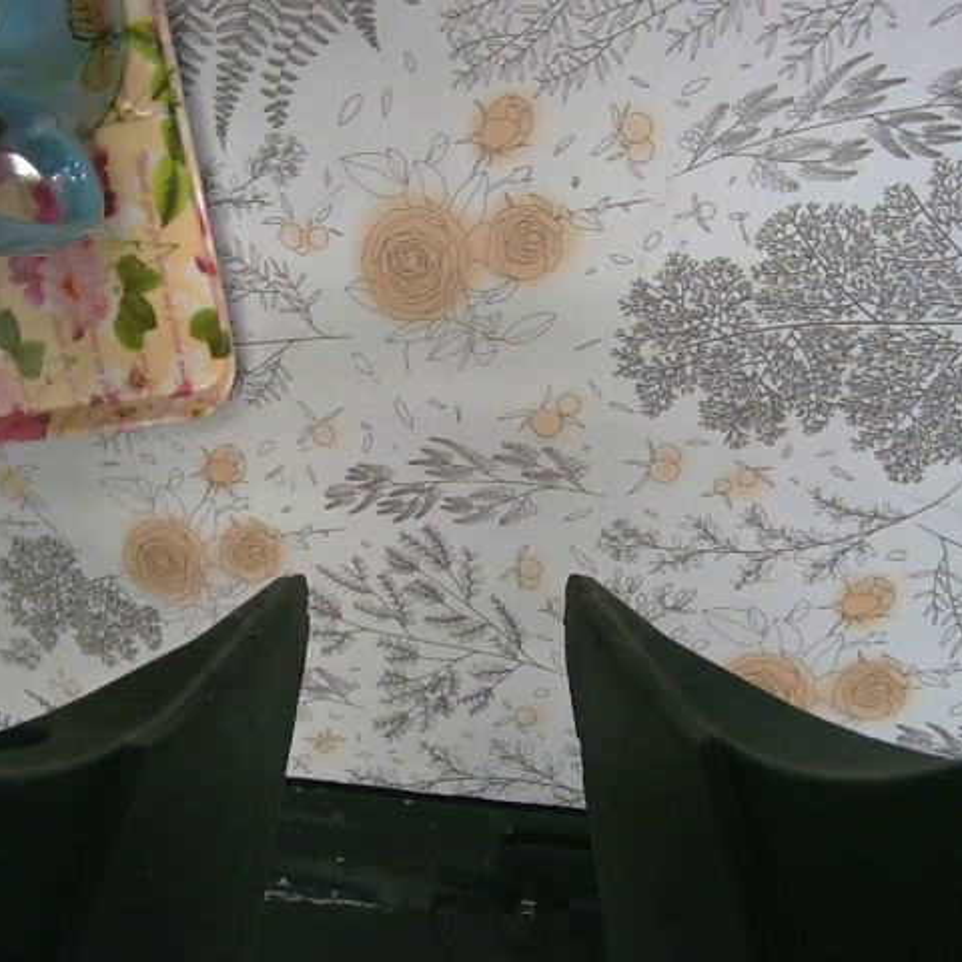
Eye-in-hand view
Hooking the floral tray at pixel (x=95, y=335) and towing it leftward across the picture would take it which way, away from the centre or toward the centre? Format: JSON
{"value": "away from the centre"}
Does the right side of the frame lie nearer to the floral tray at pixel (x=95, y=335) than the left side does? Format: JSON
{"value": "no"}
